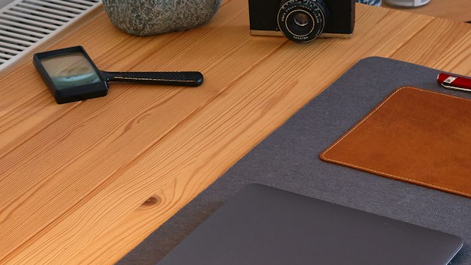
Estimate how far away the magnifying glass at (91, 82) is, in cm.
124.2
